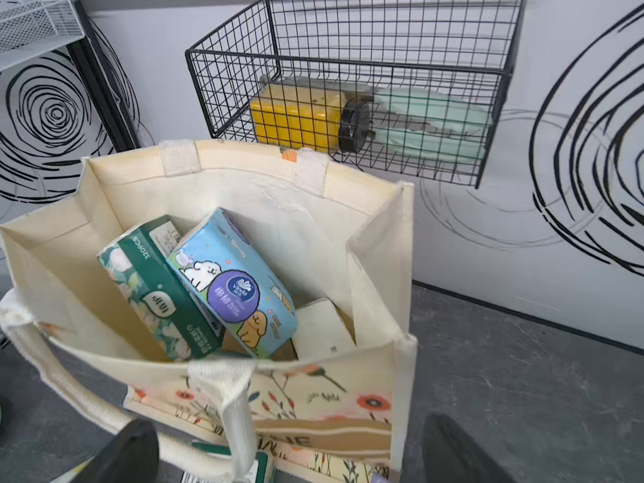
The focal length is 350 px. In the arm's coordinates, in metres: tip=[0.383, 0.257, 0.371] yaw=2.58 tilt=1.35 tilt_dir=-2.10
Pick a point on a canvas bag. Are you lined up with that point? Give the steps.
Canvas bag: pixel (325, 218)
Spot straight below the gripper: below the picture
Gap right in the picture: about 0.017 m
Gap up in the picture: about 0.215 m
Picture right, in the arm's axes = (cos(yaw), sin(yaw)) = (cos(2.58), sin(2.58)) = (-0.846, 0.533)
Picture up, in the arm's axes = (-sin(yaw), cos(yaw)) = (-0.533, -0.846)
Move = gap right * picture right + gap up * picture up = 0.017 * (-0.846, 0.533) + 0.215 * (-0.533, -0.846) = (-0.129, -0.173) m
New position = tip + move = (0.383, 0.257) + (-0.129, -0.173) = (0.254, 0.084) m
Distance to move = sqrt((-0.129)^2 + (-0.173)^2) = 0.216 m
Lined up (within 0.02 m)? 0.216 >= 0.02, so no
